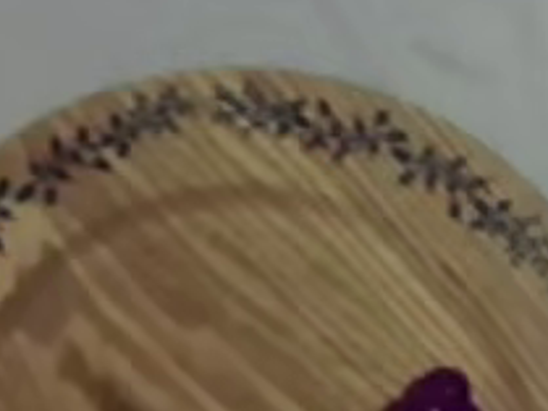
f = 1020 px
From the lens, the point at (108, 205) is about 0.42 meters away.
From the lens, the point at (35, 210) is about 0.42 meters away.
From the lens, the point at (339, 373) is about 0.40 meters away.
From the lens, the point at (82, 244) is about 0.41 meters away.
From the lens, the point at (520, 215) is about 0.42 meters away.
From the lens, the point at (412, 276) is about 0.41 meters away.
